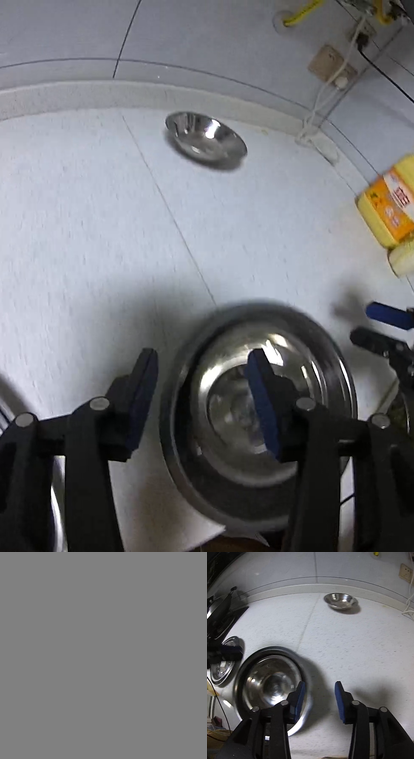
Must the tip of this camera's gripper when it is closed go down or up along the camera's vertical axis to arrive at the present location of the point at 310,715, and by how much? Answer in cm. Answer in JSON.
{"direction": "down", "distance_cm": 7.3}

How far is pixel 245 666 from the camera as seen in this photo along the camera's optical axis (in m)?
0.184

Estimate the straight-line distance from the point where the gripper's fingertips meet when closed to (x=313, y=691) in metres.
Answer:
0.069

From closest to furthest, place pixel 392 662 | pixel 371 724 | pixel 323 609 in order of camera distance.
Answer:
1. pixel 371 724
2. pixel 392 662
3. pixel 323 609

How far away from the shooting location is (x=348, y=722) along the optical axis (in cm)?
6.2

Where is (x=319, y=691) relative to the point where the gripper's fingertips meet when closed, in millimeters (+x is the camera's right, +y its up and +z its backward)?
(5, -30, -60)

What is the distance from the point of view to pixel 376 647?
220 mm

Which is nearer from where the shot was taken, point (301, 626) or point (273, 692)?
point (273, 692)

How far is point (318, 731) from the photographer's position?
0.145 m

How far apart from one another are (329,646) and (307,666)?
0.236ft

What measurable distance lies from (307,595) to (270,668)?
1.242 feet

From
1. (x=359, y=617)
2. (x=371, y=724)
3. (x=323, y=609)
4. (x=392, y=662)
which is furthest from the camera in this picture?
(x=323, y=609)

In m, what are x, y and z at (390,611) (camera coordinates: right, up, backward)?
(0.362, 0.208, -0.302)

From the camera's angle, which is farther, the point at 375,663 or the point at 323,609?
the point at 323,609

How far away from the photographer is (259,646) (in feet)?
0.901

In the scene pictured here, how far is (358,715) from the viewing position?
0.189 feet

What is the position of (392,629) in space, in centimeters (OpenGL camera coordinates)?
(28.5, 9.7, -24.7)

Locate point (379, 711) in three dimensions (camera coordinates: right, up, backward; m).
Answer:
(0.056, -0.046, -0.056)

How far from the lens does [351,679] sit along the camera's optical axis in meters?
0.189

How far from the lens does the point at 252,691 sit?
0.175 m

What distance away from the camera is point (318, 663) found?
0.719 ft

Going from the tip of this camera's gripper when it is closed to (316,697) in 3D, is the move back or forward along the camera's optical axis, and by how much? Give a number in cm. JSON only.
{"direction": "forward", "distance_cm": 5.4}

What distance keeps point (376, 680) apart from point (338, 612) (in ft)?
0.831

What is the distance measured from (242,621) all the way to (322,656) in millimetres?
453

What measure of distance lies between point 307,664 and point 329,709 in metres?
0.108

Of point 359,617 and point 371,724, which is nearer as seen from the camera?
point 371,724

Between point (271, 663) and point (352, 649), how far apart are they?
0.626ft
